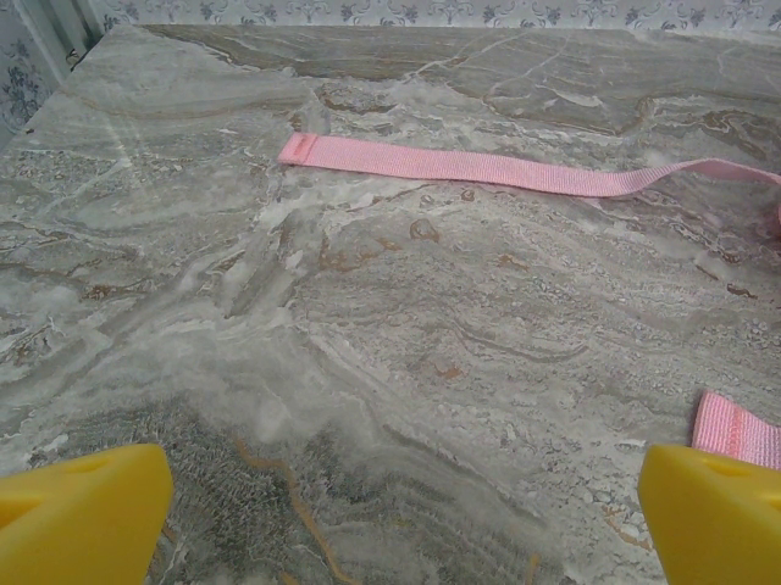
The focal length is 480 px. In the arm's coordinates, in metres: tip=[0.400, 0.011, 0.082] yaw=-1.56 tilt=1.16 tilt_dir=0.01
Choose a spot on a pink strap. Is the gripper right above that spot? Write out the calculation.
Pink strap: pixel (727, 429)
Where the gripper would land: (402, 551)
Error right in the image: about 0.111 m
Error up in the image: about 0.037 m
Image right, in the arm's axes = (cos(yaw), sin(yaw)) = (cos(-1.56), sin(-1.56)) = (0.011, -1.000)
Image up, in the arm's axes = (-sin(yaw), cos(yaw)) = (1.000, 0.011)
Move = error right * image right + error up * image up = 0.111 * (0.011, -1.000) + 0.037 * (1.000, 0.011) = (0.038, -0.111) m
New position = tip + move = (0.400, 0.011) + (0.038, -0.111) = (0.438, -0.100) m
Length of the move = sqrt(0.038^2 + (-0.111)^2) = 0.117 m
Lined up (within 0.02 m)? 0.117 >= 0.02, so no
